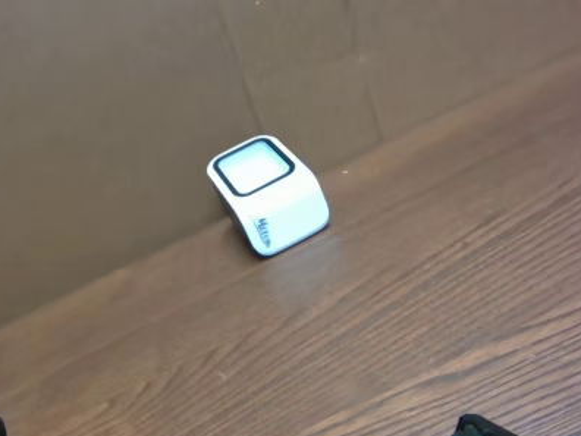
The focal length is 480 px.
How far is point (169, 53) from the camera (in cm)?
54.6
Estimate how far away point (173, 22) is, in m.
0.533
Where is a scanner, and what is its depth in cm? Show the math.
Pixel: (266, 197)
Edge pixels: (231, 215), (309, 169)
Size in pixels = √((309 - 231)² + (215 - 169)²) = 91 px
Physical size ≈ 9.4 cm
Distance = focal length × physical size / size in pixels = 480 × 9.4 / 91 = 49.6 cm
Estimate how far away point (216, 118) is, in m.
0.587
